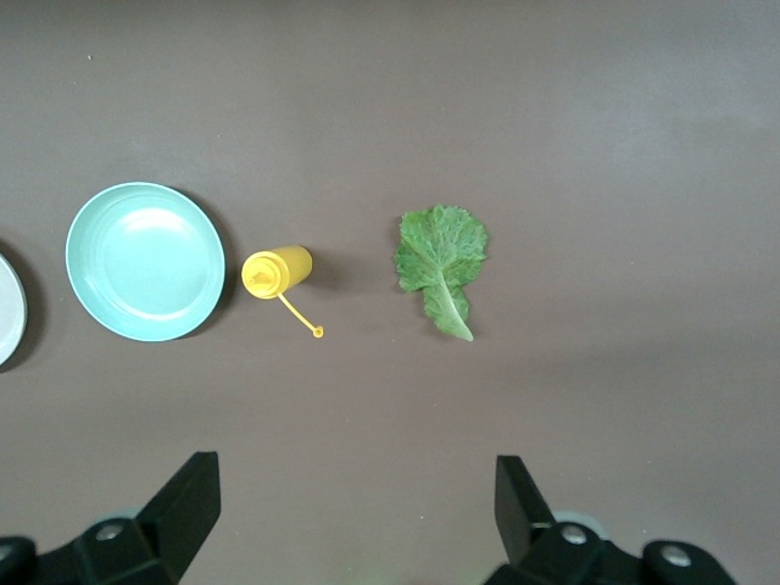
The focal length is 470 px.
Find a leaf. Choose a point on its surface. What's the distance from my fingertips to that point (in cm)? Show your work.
Where the fingertips would meet: pixel (361, 466), depth ≈ 16.4 cm
Leaf: pixel (440, 255), depth ≈ 58.4 cm
Forward = object depth - fingertip depth = 58.4 - 16.4 = 42.0 cm
Right of the fingertips ≈ 7.0 cm
Down from the fingertips ≈ -10.8 cm
Distance = √(forward² + right² + down²) = √(42.0² + 7.0² + (-10.8)²) = 43.9 cm
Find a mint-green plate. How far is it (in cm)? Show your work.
Location: (144, 256)
Edge pixels: (66, 262), (224, 262)
Span in pixels = 224 - 66 = 158 px
Physical span ≈ 19.9 cm
Depth = focal length · physical span / span in pixels = 470 · 19.9 / 158 = 59.2 cm
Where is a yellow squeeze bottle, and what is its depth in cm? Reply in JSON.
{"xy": [269, 273], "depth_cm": 45.8}
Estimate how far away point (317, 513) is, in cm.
66.8
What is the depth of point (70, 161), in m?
0.59
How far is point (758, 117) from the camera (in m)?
0.57
